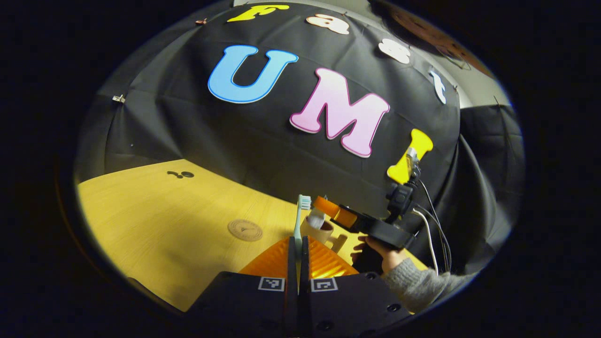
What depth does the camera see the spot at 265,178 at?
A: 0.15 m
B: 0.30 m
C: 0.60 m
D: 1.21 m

C

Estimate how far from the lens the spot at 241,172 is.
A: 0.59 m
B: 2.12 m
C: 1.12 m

A

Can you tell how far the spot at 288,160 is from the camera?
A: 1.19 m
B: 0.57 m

B

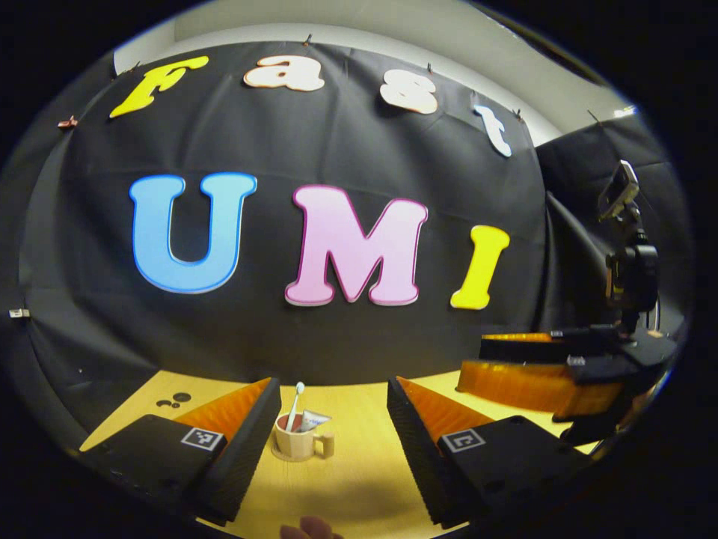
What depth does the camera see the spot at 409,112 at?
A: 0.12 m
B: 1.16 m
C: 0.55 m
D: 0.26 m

C

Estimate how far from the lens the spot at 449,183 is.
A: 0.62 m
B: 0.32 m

A

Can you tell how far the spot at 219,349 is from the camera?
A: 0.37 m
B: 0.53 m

B

